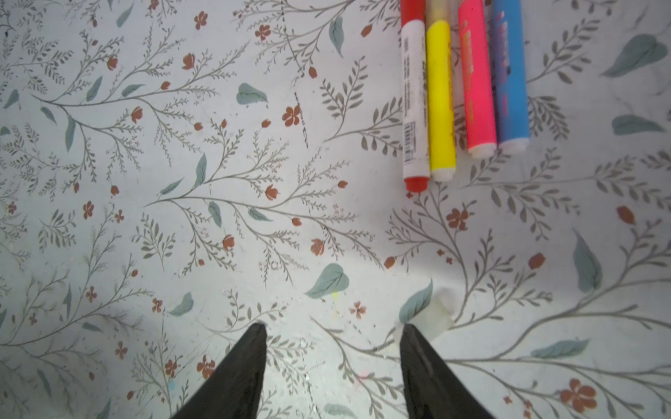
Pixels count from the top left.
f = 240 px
| the surface at (103, 258) depth (from camera) (cm) | 22.8 |
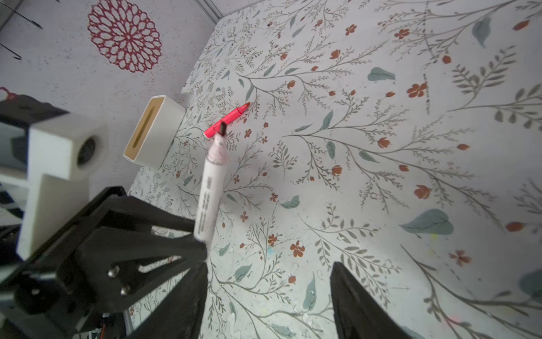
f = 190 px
| the surface at (109, 181) depth (from camera) (cm) | 60.0 |
